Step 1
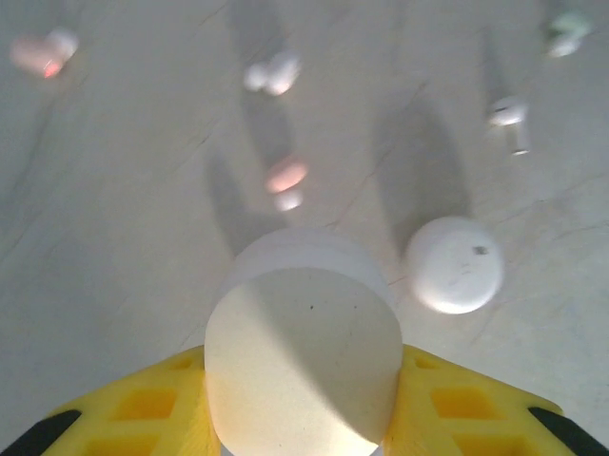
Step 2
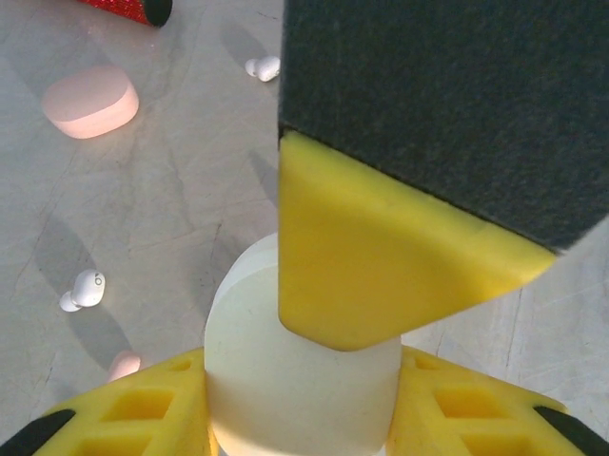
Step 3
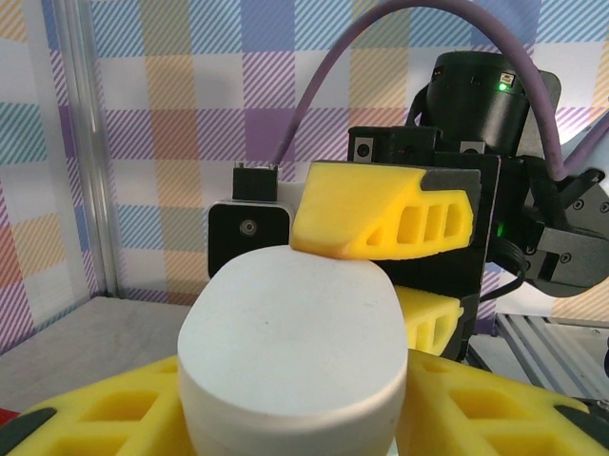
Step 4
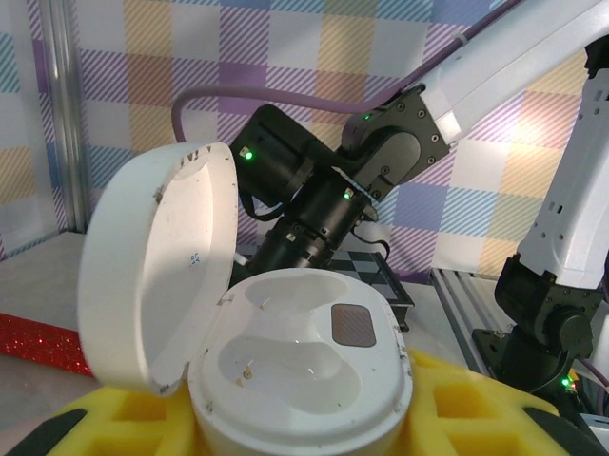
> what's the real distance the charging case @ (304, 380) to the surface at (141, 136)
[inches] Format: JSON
{"answer_in": 29.9}
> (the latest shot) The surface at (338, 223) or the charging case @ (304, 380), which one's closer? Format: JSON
{"answer": "charging case @ (304, 380)"}
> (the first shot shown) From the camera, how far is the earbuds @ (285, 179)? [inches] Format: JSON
{"answer_in": 7.3}
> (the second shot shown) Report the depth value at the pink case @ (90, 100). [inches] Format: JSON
{"answer_in": 9.7}
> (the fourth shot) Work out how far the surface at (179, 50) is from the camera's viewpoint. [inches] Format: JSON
{"answer_in": 26.2}
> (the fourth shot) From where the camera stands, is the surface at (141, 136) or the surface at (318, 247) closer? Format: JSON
{"answer": "surface at (318, 247)"}
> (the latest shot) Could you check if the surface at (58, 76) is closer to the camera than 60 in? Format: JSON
{"answer": true}
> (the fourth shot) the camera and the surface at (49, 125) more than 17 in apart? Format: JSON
{"answer": true}
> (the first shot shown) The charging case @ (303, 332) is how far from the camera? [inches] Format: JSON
{"answer_in": 2.8}
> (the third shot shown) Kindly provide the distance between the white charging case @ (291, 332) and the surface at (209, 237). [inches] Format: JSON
{"answer_in": 5.1}
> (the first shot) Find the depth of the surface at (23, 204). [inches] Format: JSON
{"answer_in": 6.9}
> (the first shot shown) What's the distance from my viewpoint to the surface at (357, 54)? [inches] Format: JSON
{"answer_in": 8.2}
